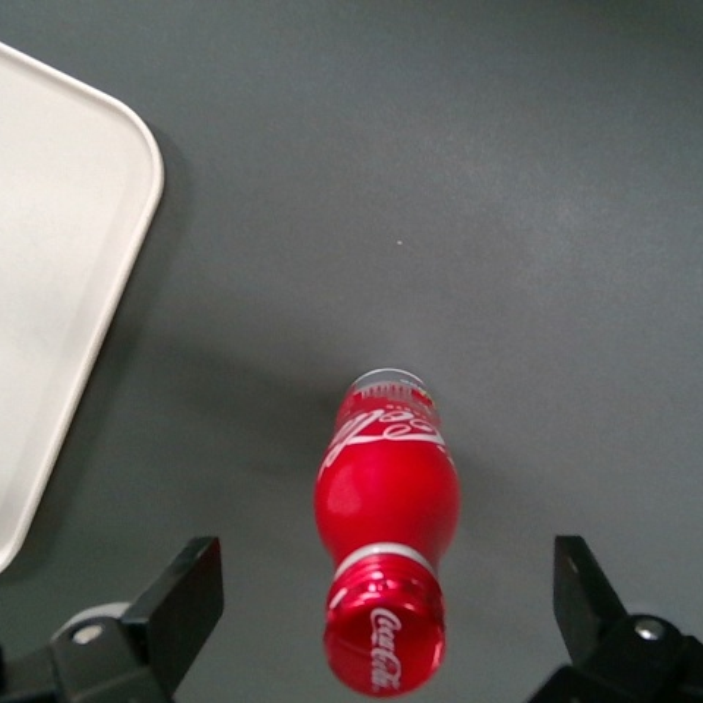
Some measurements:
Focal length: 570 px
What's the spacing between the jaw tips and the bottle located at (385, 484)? roughly 1.8 cm
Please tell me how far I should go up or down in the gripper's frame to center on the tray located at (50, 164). Moving 12.8 cm up aligns it.
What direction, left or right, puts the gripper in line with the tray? Should be left.
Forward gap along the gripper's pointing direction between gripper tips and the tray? The tray is 12.9 cm ahead.
